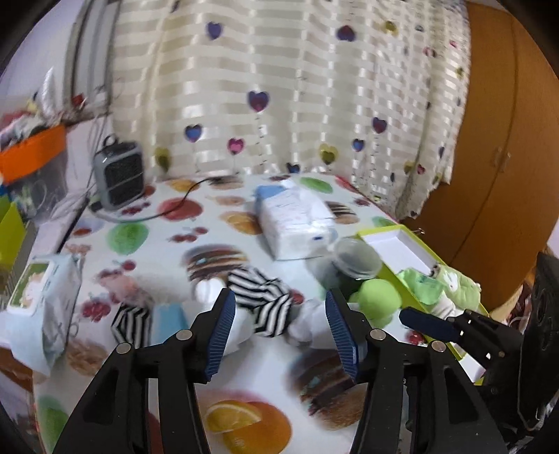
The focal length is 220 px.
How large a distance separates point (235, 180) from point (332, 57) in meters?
0.463

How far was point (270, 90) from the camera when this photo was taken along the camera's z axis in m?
0.485

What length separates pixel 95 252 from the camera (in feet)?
0.853

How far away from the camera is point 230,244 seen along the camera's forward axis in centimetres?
33.7

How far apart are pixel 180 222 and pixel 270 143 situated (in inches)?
14.55

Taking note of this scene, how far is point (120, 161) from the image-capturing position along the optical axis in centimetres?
31.0

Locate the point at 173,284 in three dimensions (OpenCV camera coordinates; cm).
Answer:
(-13.9, 6.3, 25.4)

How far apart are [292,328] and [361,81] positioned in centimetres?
66.9

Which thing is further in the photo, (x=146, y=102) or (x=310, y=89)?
(x=310, y=89)

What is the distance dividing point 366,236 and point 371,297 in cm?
19.1

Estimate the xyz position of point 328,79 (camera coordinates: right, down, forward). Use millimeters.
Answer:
(141, -456, 487)

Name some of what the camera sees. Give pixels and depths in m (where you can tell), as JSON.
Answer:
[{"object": "black-and-white striped cloth", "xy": [260, 297], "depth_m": 0.224}, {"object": "wipes pack", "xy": [45, 300]}, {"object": "tissue pack", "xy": [297, 217], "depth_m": 0.300}, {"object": "lidded plastic jar", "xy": [356, 260], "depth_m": 0.259}, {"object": "blue cloth", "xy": [169, 320], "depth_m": 0.188}, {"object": "grey heater", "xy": [119, 175], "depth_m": 0.323}]

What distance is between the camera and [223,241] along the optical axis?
0.339 meters

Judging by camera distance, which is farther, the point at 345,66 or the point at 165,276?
the point at 345,66

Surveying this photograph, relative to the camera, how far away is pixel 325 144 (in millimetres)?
645

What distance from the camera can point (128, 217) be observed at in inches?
13.75

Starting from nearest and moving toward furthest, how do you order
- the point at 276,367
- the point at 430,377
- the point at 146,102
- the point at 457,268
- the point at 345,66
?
the point at 430,377, the point at 276,367, the point at 146,102, the point at 345,66, the point at 457,268

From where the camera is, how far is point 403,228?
41.7 cm
